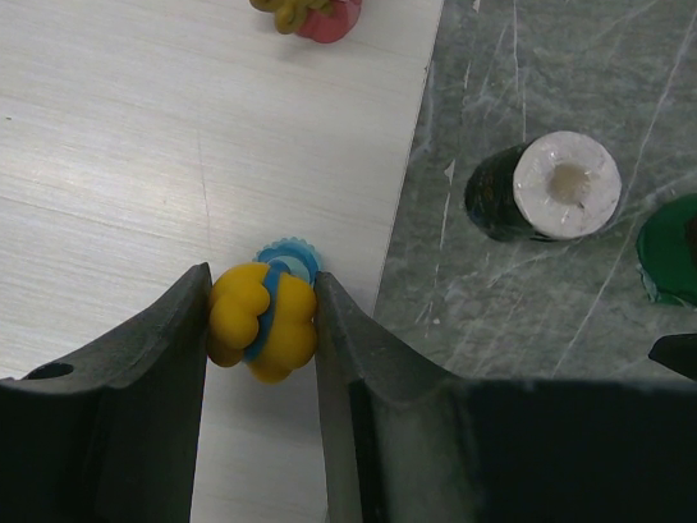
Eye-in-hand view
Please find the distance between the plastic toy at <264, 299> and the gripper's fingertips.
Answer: Approx. 2.6 centimetres
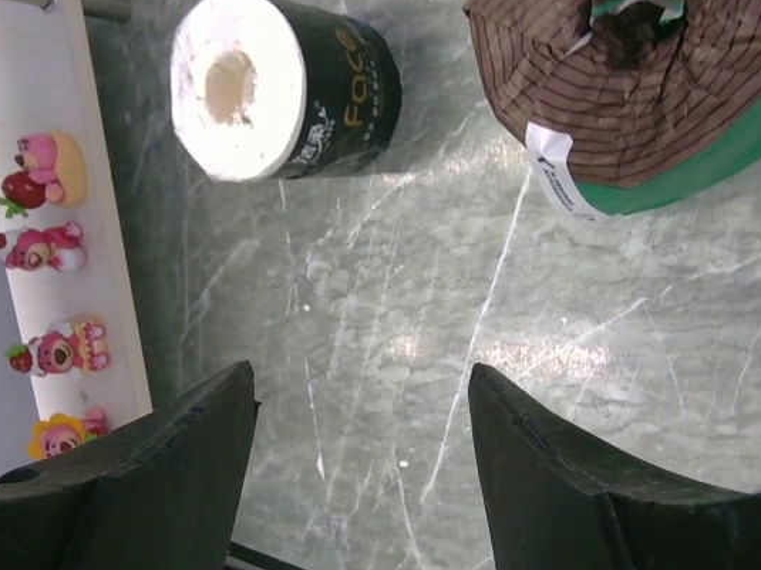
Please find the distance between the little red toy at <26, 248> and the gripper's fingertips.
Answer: Approx. 42.0 centimetres
